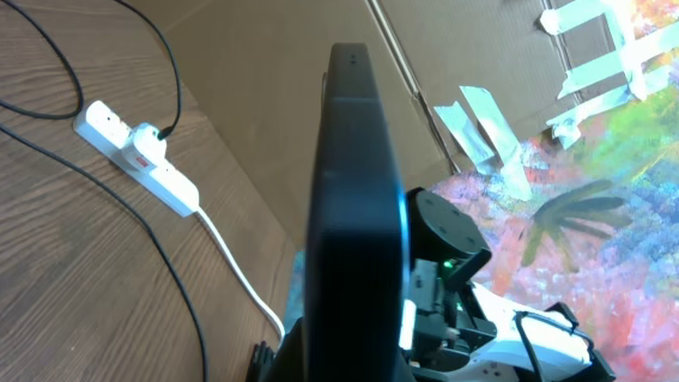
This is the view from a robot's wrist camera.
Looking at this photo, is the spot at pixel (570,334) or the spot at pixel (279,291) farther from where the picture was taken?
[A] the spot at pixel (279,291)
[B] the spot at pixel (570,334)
[A]
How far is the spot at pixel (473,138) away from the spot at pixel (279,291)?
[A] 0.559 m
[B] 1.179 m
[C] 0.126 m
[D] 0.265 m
[A]
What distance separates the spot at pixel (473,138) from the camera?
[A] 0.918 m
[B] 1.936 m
[A]
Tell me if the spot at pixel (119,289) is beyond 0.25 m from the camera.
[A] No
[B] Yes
[B]
